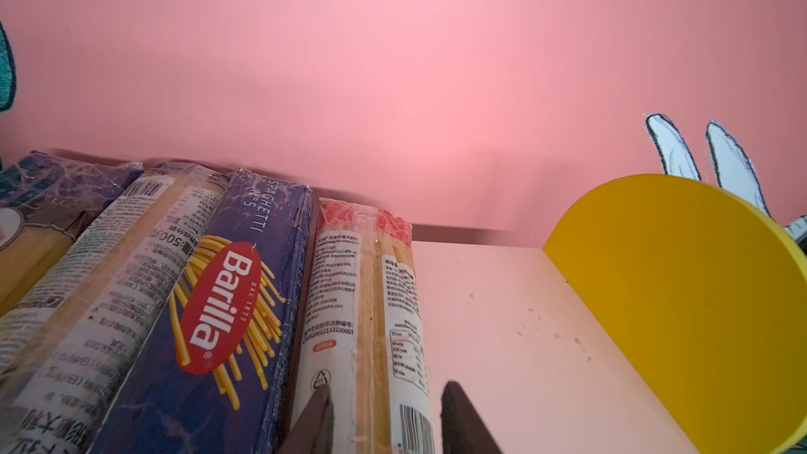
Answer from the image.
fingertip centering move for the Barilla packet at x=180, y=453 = Left: 8 cm, down: 4 cm.
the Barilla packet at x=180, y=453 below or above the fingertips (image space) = Below.
